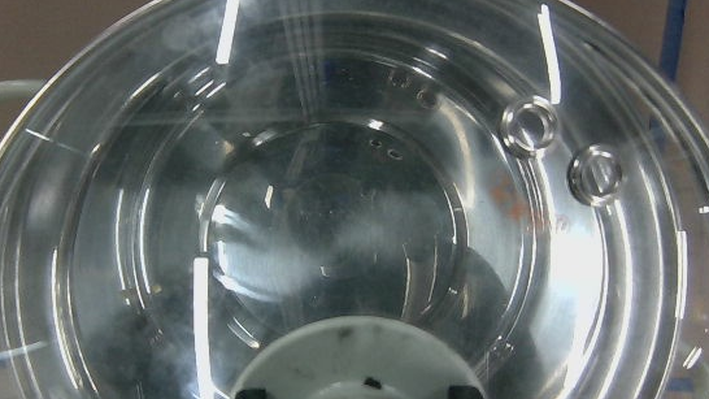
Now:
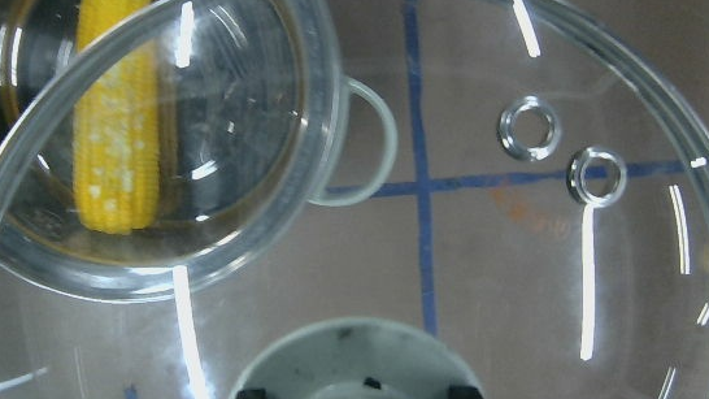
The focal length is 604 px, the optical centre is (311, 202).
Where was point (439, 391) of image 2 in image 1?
moved
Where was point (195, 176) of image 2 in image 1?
hidden
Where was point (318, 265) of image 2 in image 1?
out of view
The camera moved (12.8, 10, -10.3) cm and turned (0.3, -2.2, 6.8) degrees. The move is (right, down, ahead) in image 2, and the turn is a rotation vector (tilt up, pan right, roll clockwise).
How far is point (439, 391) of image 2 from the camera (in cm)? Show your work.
Match in image 1: it moved, so can't triangulate
Estimated depth ≈ 14.7 cm
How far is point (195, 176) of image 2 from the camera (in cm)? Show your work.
Match in image 1: hidden, so can't triangulate
Estimated depth ≈ 37.0 cm
